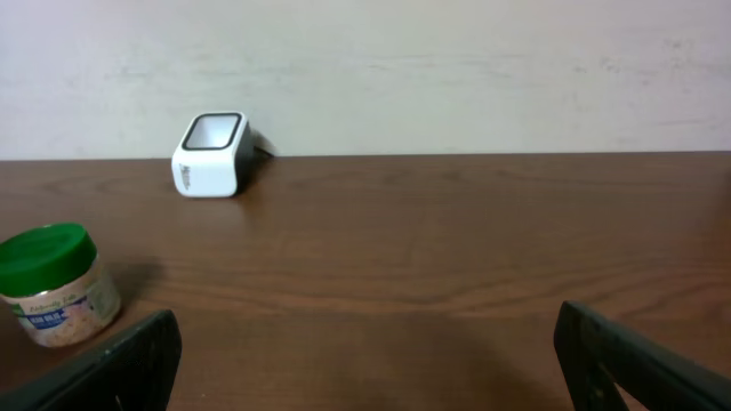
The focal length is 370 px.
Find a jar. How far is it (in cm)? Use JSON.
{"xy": [59, 292], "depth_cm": 27.7}
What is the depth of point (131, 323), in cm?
32.0
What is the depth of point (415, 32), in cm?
51.5
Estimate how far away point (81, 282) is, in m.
0.288
